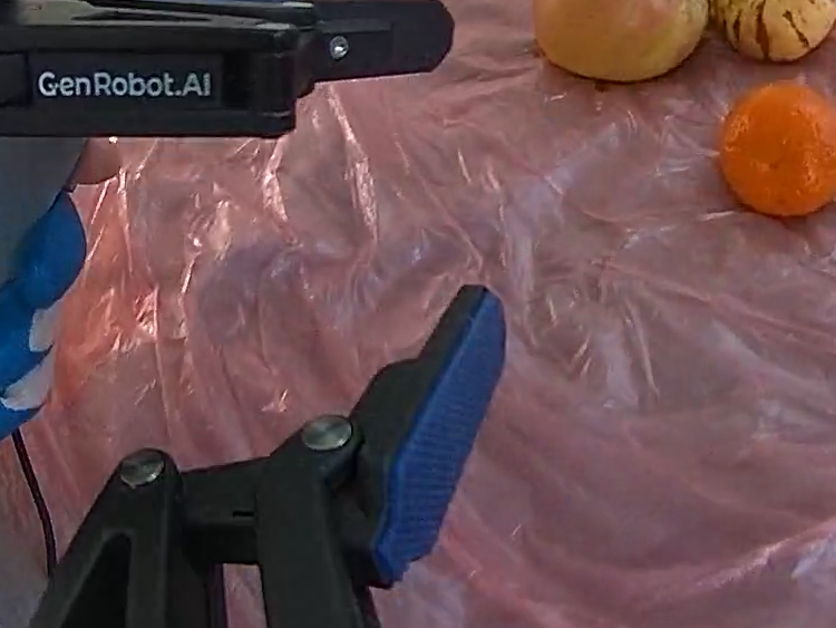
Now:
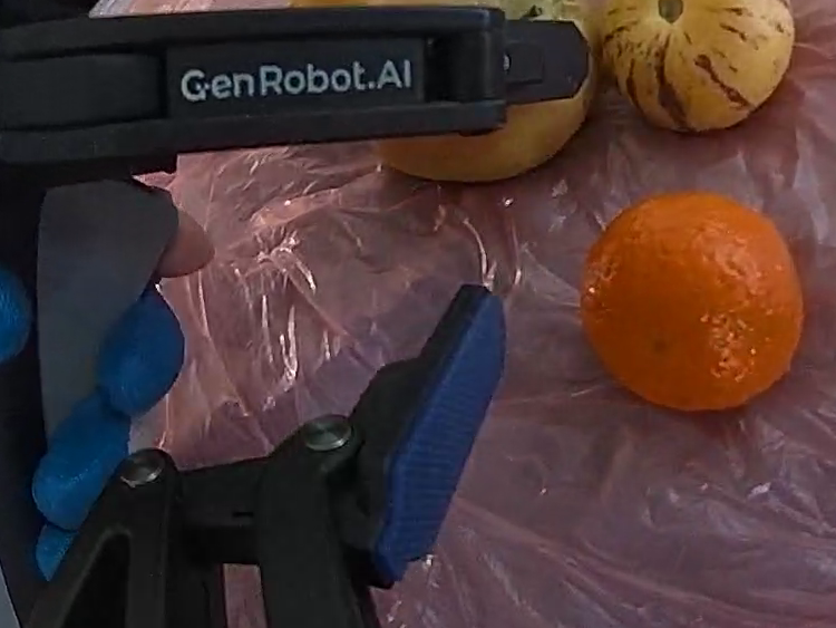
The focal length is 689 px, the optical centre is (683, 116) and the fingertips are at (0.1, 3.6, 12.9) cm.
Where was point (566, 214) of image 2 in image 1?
[687, 104]
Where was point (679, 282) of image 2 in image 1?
[789, 129]
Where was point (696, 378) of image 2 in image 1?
[792, 183]
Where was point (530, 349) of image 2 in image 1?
[671, 182]
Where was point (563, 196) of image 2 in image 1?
[683, 93]
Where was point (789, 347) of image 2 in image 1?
out of view
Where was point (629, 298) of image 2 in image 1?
[756, 136]
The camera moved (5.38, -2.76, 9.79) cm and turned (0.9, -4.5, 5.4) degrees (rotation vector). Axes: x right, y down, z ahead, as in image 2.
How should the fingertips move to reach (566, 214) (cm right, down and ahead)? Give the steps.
Same point in image 1: (687, 104)
Lens distortion: small
With the camera's turn undone = (687, 104) rotated by (-0.9, 4.5, -5.4) degrees = (741, 112)
Parallax in x = 741 - 566 = 175 px
Pixels from centre = 741 - 683 = 58 px
Depth = (focal length * move right - pixels from centre * move ahead) / parallax = (689 * 5.38 - 58 * 9.79) / 175 = (3706.82 - 567.82) / 175 = 3139 / 175 = 17.9 cm
Right of the camera = (x - centre x) * depth / focal length = (566 - 683) * 17.9 / 689 = -3.0 cm
Down from the camera = (y - centre y) * depth / focal length = (214 - 116) * 17.9 / 689 = 2.5 cm
Offset = (right, down, depth) - fingertips = (-3.0, 2.5, 17.9) - (0.1, 3.6, 12.9) = (-3.1, -1.1, 5.0) cm
Between the fingers? no
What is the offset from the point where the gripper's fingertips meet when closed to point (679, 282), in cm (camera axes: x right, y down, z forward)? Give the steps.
Same point in image 1: (789, 129)
Lens distortion: small
With the camera's turn undone = (789, 129) rotated by (-0.9, 4.5, -5.4) degrees = (846, 127)
Parallax in x = 846 - 679 = 167 px
Pixels from centre = 846 - 683 = 163 px
Depth = (focal length * move right - pixels from centre * move ahead) / parallax = (689 * 5.38 - 163 * 9.79) / 167 = (3706.82 - 1595.77) / 167 = 2111.05 / 167 = 12.6 cm
Right of the camera = (x - centre x) * depth / focal length = (679 - 683) * 12.6 / 689 = -0.1 cm
Down from the camera = (y - centre y) * depth / focal length = (282 - 116) * 12.6 / 689 = 3.0 cm
Offset = (right, down, depth) - fingertips = (-0.1, 3.0, 12.6) - (0.1, 3.6, 12.9) = (-0.2, -0.6, -0.3) cm
Between the fingers? yes
